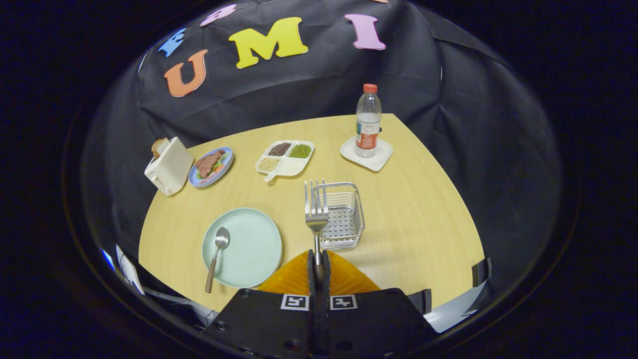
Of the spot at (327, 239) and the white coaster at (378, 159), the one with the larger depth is the white coaster at (378, 159).
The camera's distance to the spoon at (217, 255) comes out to 259 mm.
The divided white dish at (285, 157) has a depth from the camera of 450 mm.
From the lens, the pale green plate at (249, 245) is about 280 mm away.
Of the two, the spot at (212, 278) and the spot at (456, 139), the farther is the spot at (456, 139).
